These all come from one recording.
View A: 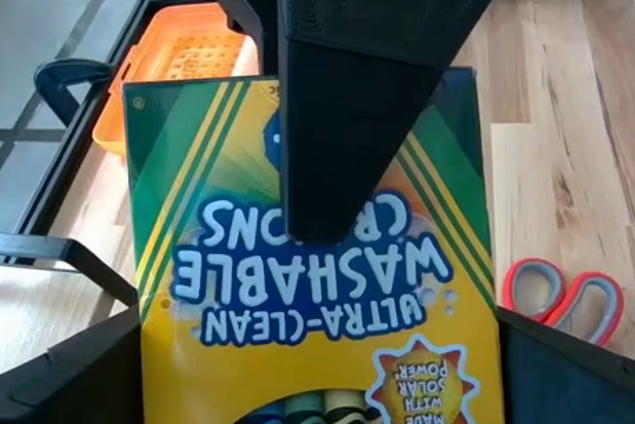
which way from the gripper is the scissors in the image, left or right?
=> right
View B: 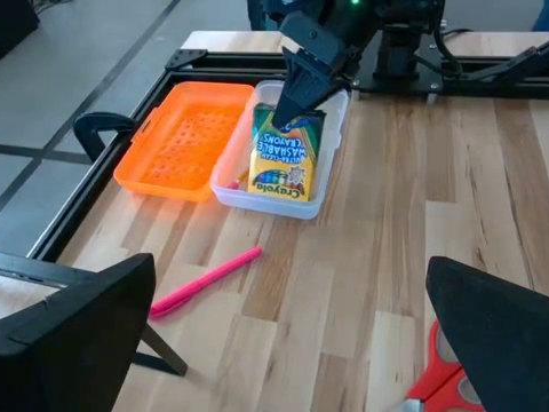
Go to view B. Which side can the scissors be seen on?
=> right
